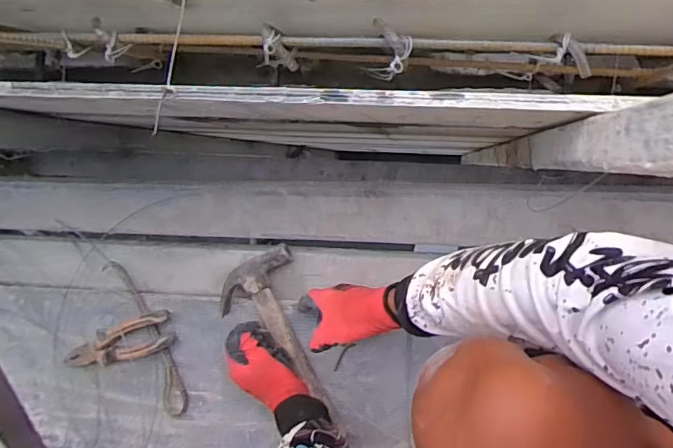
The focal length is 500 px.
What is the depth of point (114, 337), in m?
0.716
